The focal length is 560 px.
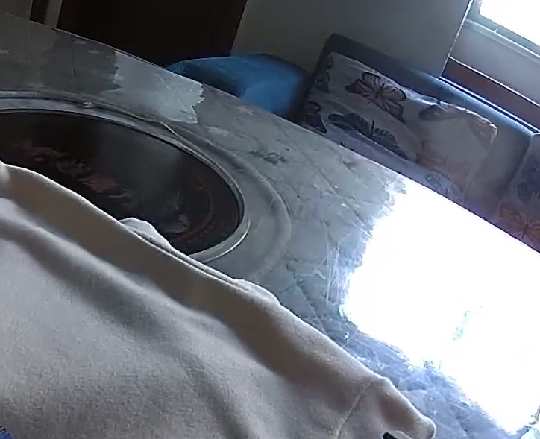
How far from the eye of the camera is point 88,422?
151mm

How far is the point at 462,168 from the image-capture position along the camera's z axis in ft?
5.597

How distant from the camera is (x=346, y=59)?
1800 millimetres

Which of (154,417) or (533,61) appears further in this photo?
(533,61)

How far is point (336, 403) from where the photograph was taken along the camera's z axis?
0.642 feet

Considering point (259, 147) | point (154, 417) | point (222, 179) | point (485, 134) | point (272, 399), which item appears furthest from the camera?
point (485, 134)

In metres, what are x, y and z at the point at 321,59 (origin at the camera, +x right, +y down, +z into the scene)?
(0.185, -0.555, 1.858)

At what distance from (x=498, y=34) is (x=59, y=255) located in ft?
8.240

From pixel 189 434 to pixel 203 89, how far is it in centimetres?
54.3

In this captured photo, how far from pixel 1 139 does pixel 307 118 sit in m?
1.404

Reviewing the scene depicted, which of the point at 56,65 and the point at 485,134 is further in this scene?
the point at 485,134

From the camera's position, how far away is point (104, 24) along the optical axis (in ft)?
7.998

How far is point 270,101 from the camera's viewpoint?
5.063 feet

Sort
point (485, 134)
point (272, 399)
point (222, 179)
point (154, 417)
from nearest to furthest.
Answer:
point (154, 417), point (272, 399), point (222, 179), point (485, 134)

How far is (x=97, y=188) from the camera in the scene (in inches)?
13.64

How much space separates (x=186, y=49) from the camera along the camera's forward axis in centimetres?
234.0

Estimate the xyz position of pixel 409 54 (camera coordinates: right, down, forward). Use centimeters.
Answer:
(50.9, -60.2, 190.4)

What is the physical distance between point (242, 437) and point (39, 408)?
0.065m

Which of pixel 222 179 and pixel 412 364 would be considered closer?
pixel 412 364

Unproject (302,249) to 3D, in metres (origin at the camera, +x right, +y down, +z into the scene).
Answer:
(0.021, 0.019, 0.362)

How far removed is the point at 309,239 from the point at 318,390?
0.184 metres

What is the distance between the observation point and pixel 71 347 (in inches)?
6.98

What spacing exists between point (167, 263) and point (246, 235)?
0.114 meters
